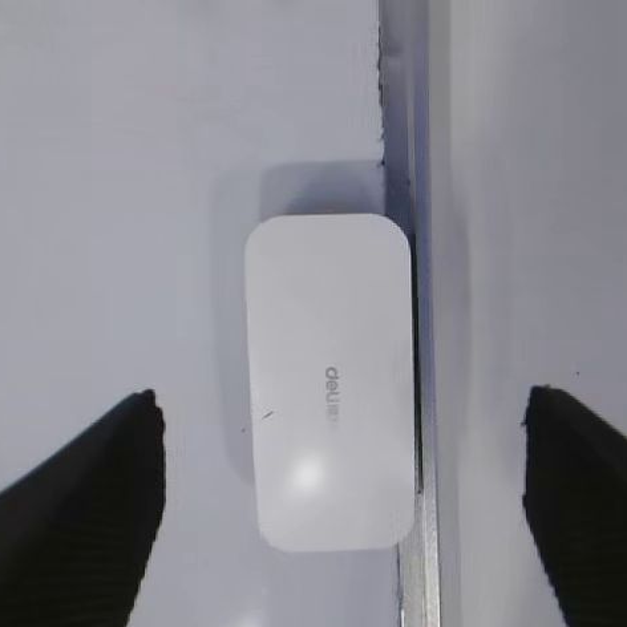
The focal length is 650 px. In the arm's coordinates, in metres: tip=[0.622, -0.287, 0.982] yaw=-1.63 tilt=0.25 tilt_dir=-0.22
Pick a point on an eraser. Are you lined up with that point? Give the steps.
Eraser: at (332, 380)
Spot straight below the gripper: (324, 304)
Error right in the picture ≈ 0.003 m
Error up in the picture ≈ -0.029 m
Picture right, in the arm's axes = (cos(yaw), sin(yaw)) = (cos(-1.63), sin(-1.63)) = (-0.059, -0.998)
Picture up, in the arm's axes = (-sin(yaw), cos(yaw)) = (0.998, -0.059)
Move = error right × picture right + error up × picture up = 0.003 × (-0.059, -0.998) + (-0.029) × (0.998, -0.059) = (-0.029, -0.001) m
Target = tip + move = (0.622, -0.287) + (-0.029, -0.001) = (0.593, -0.288) m
Length of the move = √((-0.029)² + (-0.001)²) = 0.029 m
Lined up (within 0.02 m)? 0.029 ≥ 0.02, so no
